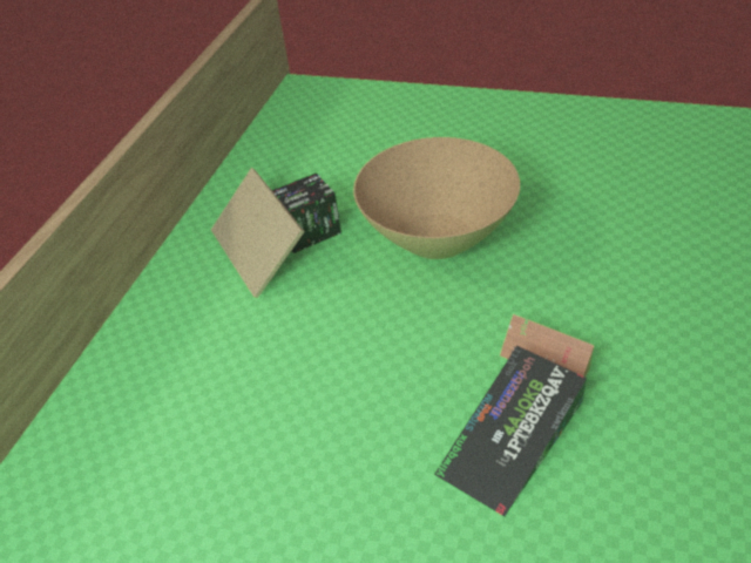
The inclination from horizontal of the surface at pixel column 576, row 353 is 54 deg.
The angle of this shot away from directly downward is 46 deg.
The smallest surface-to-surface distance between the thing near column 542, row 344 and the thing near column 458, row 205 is 11.4 cm.
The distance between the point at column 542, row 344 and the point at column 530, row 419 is 10.8 cm.
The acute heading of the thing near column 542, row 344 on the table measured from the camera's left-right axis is 34 deg.
